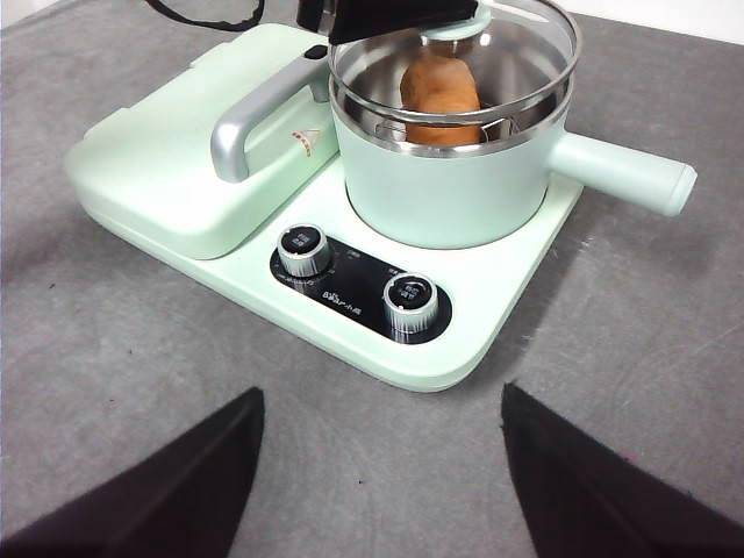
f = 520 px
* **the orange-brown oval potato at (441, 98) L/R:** Right
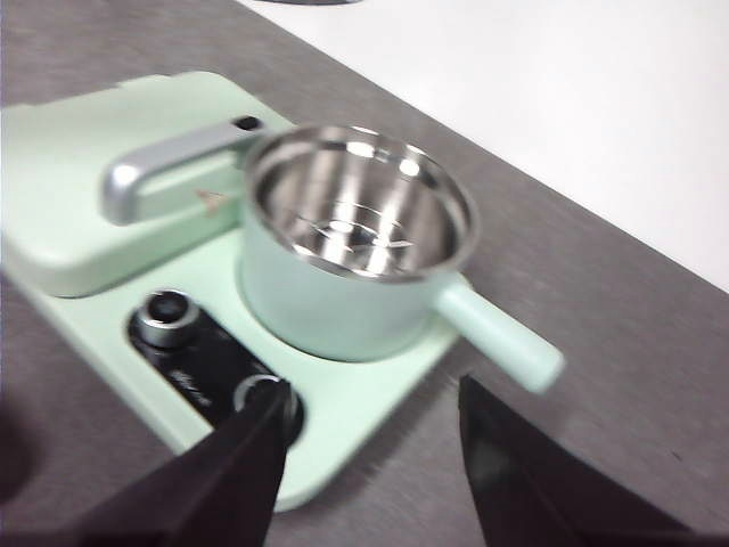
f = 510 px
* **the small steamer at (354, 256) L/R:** Left
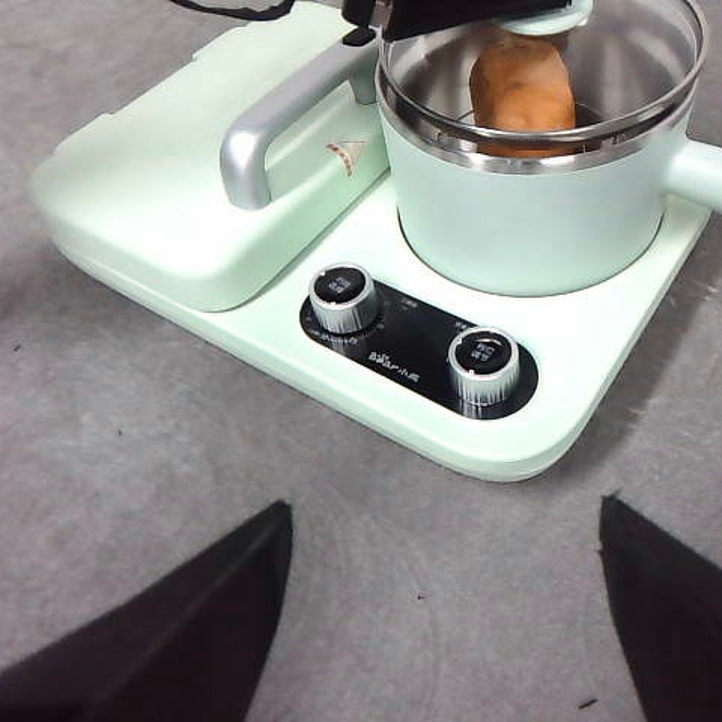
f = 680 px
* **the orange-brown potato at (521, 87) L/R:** Right
